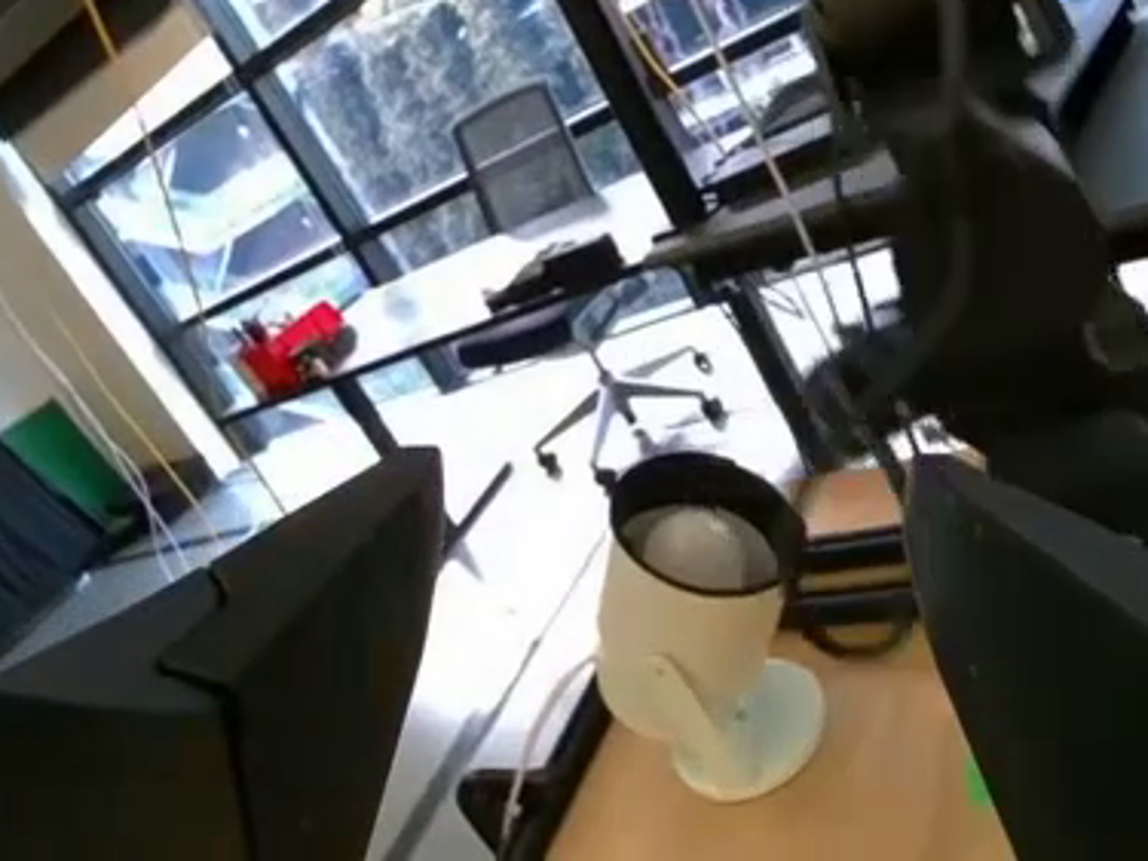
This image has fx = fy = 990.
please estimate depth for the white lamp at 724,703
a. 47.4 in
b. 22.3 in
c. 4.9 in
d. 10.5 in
b
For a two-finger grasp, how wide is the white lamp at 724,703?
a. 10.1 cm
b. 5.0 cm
a
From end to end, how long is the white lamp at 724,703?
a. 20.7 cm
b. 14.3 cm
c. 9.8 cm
a
